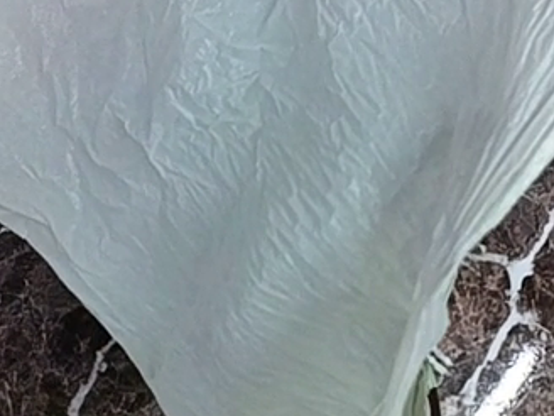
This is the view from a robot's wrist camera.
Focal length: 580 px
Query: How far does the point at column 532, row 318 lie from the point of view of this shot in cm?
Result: 28.1 cm
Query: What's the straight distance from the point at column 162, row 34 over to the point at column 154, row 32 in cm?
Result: 0.3 cm
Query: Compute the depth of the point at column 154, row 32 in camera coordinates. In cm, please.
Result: 13.6 cm
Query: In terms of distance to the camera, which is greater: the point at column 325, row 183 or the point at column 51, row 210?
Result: the point at column 51, row 210
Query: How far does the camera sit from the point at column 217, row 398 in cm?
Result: 15.0 cm
